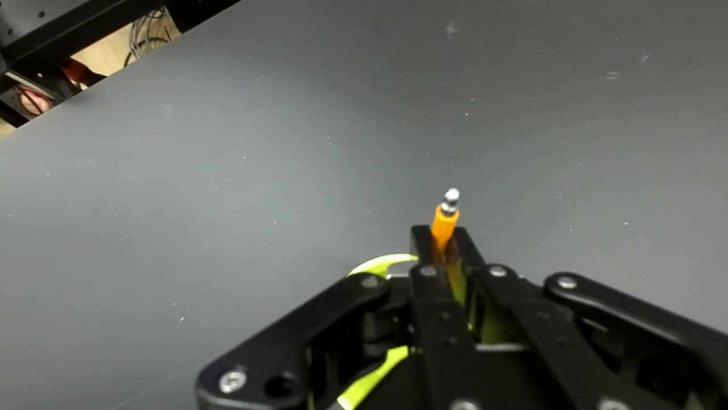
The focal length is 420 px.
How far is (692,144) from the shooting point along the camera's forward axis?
12.26 inches

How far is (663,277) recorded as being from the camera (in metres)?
0.30

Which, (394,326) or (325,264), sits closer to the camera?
(394,326)

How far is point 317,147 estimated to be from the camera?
1.083 feet

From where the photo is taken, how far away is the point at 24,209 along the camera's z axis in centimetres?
33.7

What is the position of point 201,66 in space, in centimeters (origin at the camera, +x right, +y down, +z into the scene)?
(-13.8, -11.7, 34.8)

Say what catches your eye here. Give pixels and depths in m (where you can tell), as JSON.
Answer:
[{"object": "wrench", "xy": [444, 223], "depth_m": 0.155}, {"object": "mug", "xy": [378, 264]}]

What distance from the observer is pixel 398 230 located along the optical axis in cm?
31.5

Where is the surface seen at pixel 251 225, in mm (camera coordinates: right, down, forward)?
(-89, 14, 323)

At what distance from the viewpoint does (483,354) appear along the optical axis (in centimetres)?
9.5

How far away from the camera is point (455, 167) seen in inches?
12.60

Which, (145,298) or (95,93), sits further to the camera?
(95,93)

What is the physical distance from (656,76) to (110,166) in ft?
1.43

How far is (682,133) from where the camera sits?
0.31 meters

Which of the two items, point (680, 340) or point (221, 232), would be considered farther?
point (221, 232)

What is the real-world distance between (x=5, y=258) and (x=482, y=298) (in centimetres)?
38.2

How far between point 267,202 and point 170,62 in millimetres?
149

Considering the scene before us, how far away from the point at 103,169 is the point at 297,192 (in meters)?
0.16
